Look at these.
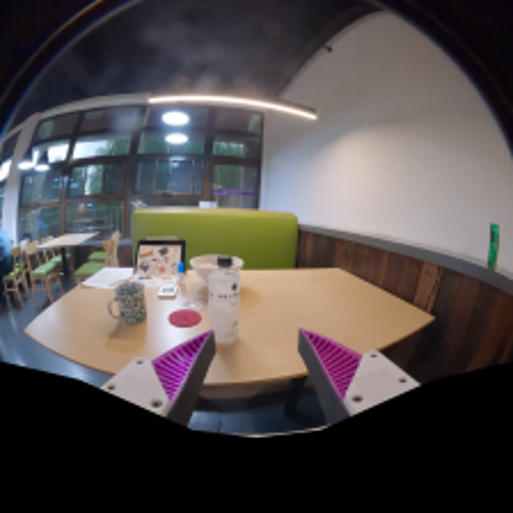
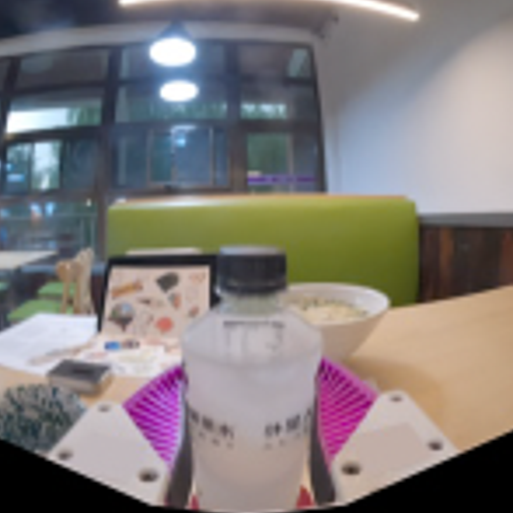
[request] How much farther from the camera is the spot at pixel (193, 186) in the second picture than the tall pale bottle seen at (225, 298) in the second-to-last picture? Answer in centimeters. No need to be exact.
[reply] 252 centimeters
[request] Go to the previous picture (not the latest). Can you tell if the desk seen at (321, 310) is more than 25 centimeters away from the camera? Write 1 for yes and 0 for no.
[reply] 1
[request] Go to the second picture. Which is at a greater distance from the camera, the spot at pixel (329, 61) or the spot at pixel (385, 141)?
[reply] The spot at pixel (329, 61)
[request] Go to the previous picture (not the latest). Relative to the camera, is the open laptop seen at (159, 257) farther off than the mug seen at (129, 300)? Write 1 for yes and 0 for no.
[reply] 1
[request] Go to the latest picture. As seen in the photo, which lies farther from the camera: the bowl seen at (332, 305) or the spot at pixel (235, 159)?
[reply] The spot at pixel (235, 159)
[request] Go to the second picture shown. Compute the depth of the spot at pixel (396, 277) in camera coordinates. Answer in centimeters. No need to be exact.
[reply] 118 centimeters
